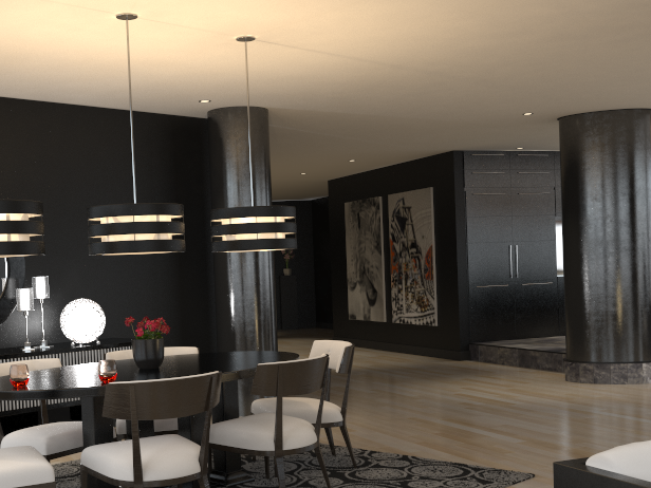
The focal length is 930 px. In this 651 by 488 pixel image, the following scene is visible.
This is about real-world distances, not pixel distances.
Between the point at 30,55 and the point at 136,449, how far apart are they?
293 cm

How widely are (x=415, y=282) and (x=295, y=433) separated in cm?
823

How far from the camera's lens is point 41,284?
705 cm

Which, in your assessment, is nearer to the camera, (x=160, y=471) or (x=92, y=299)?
(x=160, y=471)

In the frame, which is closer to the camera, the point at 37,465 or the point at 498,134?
the point at 37,465

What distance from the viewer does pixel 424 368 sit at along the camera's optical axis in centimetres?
1157

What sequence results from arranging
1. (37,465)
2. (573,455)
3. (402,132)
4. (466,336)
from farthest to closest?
(466,336) → (402,132) → (573,455) → (37,465)

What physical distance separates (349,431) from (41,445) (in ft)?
9.75

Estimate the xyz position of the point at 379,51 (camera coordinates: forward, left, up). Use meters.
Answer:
(6.43, -0.36, 1.29)

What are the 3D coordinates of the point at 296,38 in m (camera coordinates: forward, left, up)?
(5.94, 0.19, 1.29)

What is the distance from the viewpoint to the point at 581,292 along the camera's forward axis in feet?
32.0

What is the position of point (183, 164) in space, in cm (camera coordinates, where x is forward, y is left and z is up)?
(853, 130, 73)

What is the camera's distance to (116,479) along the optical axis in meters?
4.33

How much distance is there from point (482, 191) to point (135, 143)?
18.7 feet

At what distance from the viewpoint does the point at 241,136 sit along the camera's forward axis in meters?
8.22

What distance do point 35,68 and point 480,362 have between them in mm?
7408

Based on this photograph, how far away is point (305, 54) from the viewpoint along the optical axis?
6392 mm

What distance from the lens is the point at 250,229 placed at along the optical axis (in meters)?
5.55

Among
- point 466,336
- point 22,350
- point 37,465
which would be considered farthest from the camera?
point 466,336

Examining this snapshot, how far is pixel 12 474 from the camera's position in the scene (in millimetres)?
4167

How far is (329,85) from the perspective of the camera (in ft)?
24.6

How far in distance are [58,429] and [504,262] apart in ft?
27.8

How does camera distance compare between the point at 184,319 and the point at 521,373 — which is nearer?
the point at 184,319
